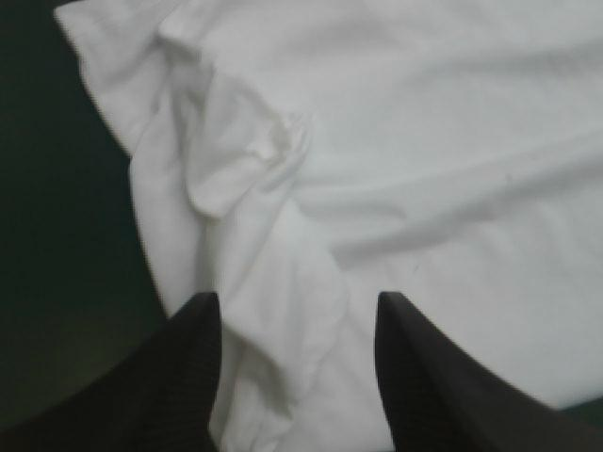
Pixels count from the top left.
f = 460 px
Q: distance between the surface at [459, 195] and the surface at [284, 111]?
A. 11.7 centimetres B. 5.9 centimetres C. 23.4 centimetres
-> A
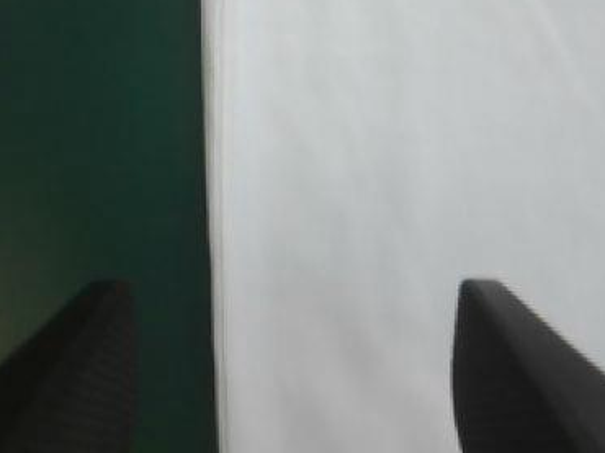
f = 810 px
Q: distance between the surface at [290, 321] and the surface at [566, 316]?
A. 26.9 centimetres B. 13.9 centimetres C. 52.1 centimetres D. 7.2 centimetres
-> D
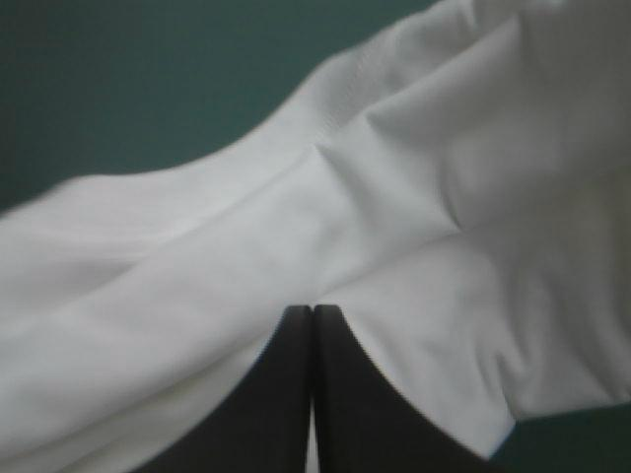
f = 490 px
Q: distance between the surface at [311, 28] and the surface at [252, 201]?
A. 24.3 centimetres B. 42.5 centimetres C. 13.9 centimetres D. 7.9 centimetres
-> D
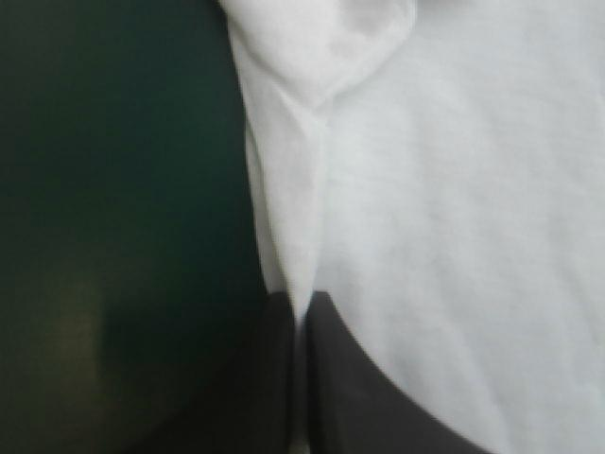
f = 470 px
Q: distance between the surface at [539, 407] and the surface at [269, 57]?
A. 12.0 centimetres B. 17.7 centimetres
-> A
